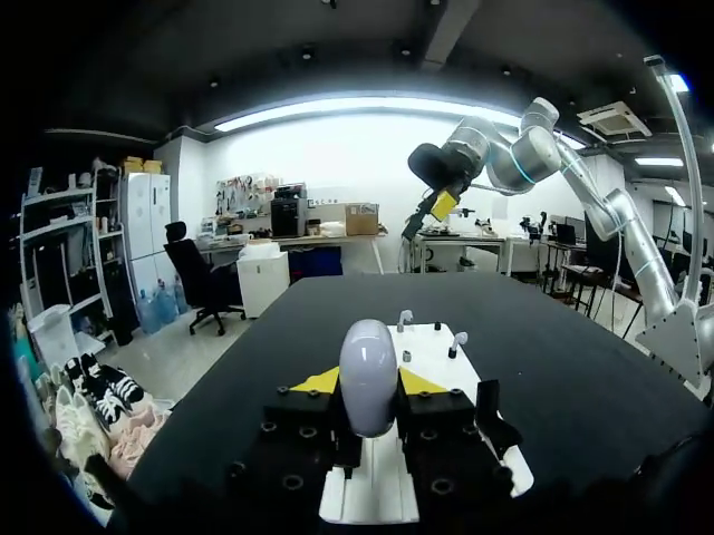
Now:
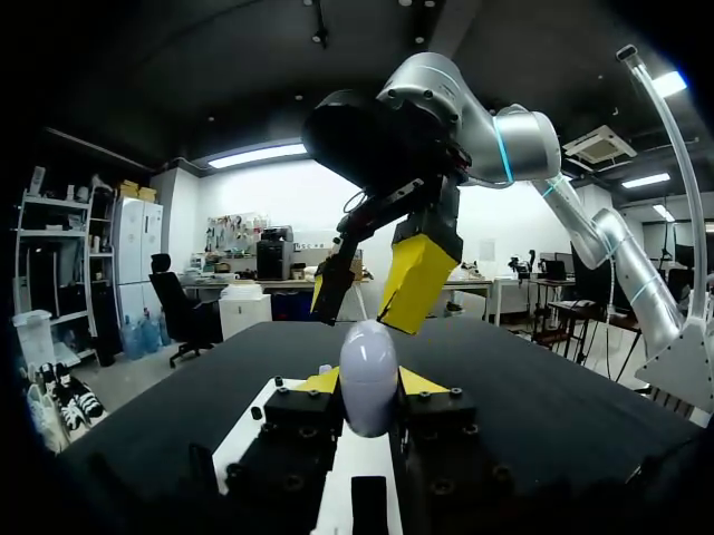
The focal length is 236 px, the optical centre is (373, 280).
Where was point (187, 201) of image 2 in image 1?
[194, 167]
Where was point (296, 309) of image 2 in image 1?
[311, 264]
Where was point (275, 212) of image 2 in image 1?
[285, 170]
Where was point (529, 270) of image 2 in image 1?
[540, 231]
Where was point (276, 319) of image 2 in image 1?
[293, 276]
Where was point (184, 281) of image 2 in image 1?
[199, 246]
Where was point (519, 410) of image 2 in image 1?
[552, 348]
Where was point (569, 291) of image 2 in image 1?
[579, 256]
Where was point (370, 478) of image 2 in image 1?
[491, 384]
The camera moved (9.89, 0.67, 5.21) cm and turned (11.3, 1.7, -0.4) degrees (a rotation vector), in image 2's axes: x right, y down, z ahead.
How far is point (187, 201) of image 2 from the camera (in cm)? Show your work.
In image 1: (194, 167)
Lens distortion: too large to triangulate
Estimated depth ~ 274.2 cm
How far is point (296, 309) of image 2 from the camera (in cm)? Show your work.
In image 1: (311, 264)
Lens distortion: small
Corrected for the turn = (311, 264) rotated by (-11.3, -1.7, 0.4) degrees = (303, 310)
Parallax in x = 303 - 296 = 7 px, too small to triangulate
Estimated depth ~ 273.9 cm
